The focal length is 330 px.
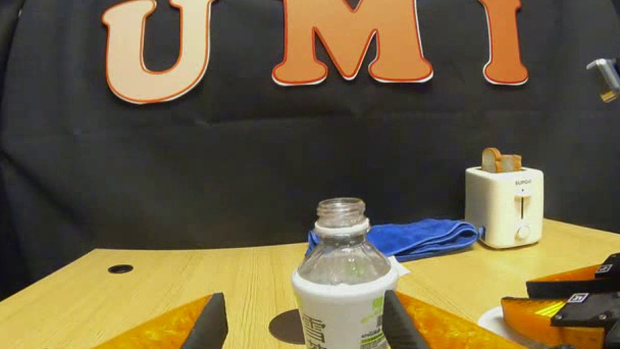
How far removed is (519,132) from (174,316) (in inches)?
34.35

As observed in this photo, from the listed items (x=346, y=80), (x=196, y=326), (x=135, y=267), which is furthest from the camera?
(x=346, y=80)

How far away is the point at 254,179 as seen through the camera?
2.236 ft

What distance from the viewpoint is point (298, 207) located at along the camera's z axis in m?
0.710

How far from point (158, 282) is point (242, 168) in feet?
1.025

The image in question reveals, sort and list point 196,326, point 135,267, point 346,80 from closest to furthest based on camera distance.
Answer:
point 196,326
point 135,267
point 346,80

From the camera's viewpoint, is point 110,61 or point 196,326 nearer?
point 196,326

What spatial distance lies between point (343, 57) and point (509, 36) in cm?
48.1

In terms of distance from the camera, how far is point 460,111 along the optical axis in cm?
69.2

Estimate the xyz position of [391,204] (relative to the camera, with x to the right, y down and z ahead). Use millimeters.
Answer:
(186, 80, 730)

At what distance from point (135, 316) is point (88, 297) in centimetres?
12.5

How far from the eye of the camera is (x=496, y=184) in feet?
1.807

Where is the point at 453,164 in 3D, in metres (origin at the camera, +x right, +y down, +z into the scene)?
(0.339, -0.022, 0.718)

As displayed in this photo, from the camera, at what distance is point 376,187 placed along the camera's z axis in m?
0.717

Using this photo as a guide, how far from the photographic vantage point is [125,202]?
0.658m

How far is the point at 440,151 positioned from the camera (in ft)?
2.328

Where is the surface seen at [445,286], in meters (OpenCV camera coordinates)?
(0.208, 0.197, 0.445)

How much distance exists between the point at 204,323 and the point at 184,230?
2.042ft

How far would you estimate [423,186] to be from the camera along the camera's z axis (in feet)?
2.382

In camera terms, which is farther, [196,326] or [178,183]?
[178,183]

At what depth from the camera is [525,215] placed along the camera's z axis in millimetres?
531

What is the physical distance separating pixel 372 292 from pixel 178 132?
599 millimetres

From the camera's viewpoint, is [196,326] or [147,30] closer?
[196,326]
